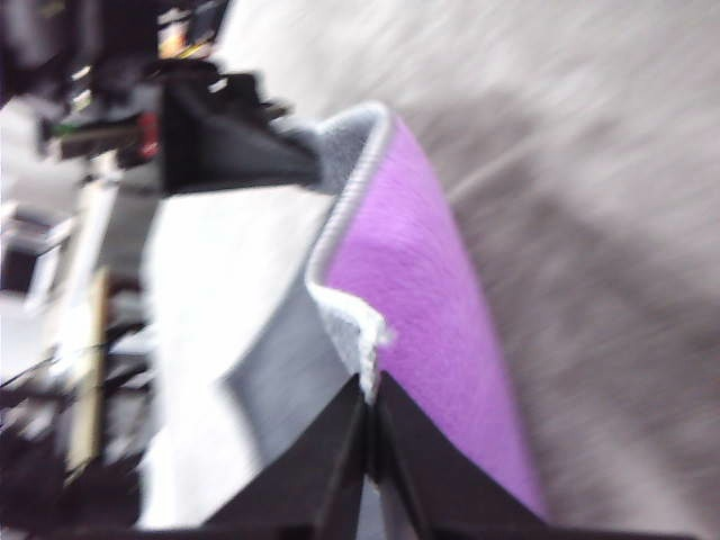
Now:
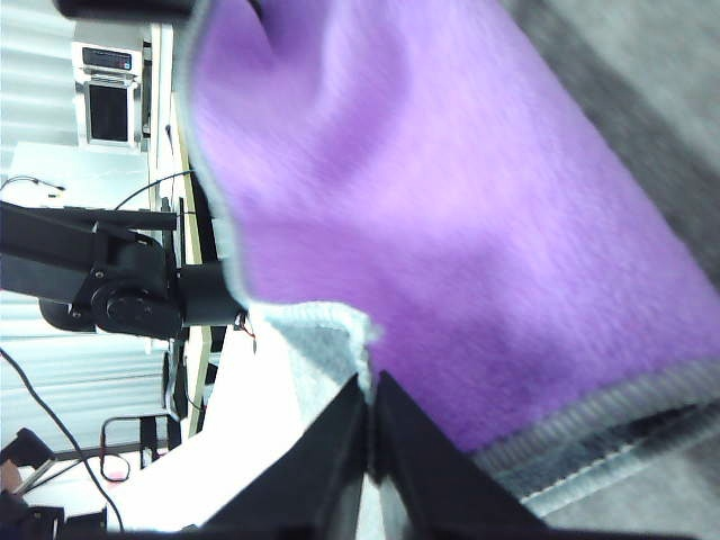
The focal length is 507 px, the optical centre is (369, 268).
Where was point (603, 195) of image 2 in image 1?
hidden
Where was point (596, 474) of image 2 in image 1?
out of view
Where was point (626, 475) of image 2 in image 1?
out of view
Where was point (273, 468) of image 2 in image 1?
on the gripper
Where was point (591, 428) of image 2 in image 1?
out of view
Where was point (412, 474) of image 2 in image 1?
on the gripper
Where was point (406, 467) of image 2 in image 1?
on the gripper
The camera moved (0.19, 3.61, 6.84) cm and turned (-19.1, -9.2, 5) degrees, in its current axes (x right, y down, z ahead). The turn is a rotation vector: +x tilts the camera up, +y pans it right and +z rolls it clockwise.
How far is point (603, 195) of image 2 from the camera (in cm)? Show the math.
In image 1: hidden, so can't triangulate
Depth ≈ 11.5 cm
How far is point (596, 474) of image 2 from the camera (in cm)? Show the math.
In image 1: out of view, so can't triangulate
Depth ≈ 11.2 cm
